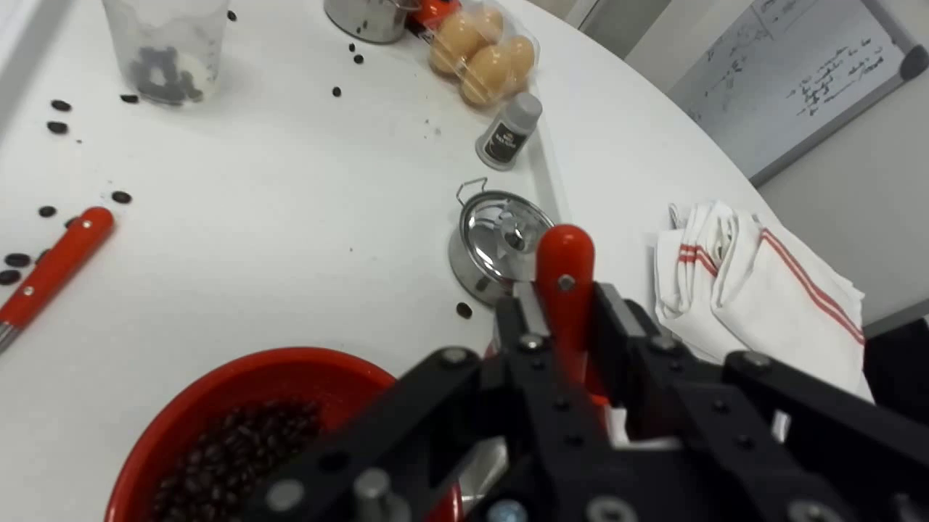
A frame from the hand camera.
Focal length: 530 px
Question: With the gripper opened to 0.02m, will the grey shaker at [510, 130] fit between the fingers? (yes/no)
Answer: No.

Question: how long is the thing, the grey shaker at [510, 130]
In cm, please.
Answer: 7.8cm.

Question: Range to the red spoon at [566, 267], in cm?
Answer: 16.2cm.

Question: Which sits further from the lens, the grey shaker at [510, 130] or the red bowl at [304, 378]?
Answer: The grey shaker.

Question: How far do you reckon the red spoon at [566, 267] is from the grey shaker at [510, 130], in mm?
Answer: 350mm.

